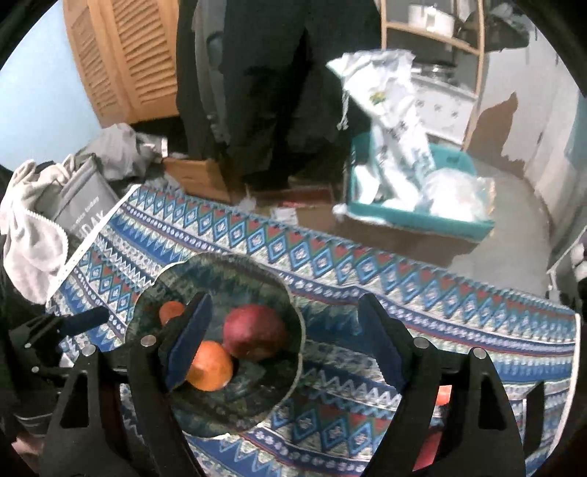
the point at (328, 277) depth (millimetres) = 304
deeper of the point at (385, 249) and the point at (166, 223) = point at (385, 249)
the point at (190, 73) to the point at (162, 248) dist (millimetres) = 426
viewer distance to the point at (207, 271) (millimetres) = 341
range to the point at (192, 182) (millimetres) = 874
the point at (162, 248) range from camera (millimetres) = 376
